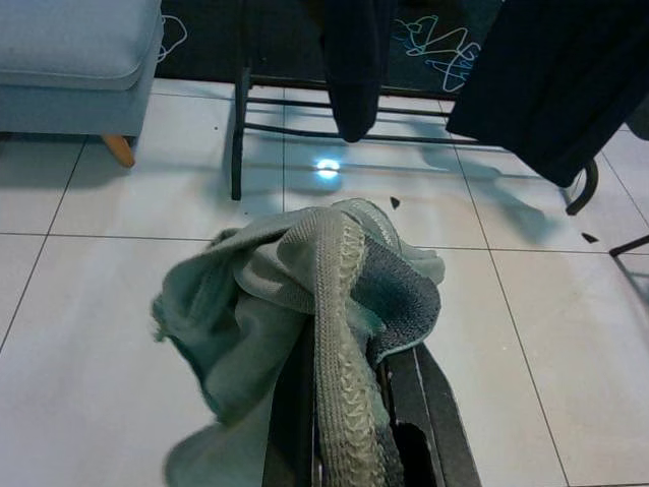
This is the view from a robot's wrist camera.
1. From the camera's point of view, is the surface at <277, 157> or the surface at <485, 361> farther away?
the surface at <277, 157>
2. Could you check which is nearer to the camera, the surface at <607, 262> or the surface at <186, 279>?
the surface at <186, 279>
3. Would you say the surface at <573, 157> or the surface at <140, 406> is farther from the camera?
the surface at <573, 157>
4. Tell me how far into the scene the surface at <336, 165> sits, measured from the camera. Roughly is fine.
113 cm
